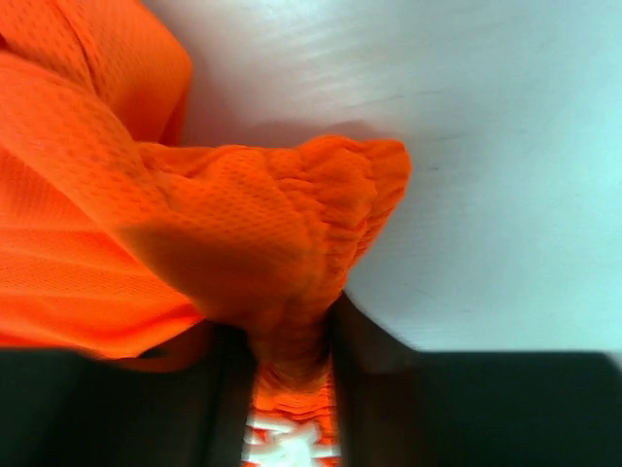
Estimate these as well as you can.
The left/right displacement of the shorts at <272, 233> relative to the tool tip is 0.3 cm to the left.
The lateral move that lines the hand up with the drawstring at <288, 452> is 0.4 cm to the left.
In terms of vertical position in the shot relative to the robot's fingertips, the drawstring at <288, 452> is further down.
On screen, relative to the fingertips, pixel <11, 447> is lower.
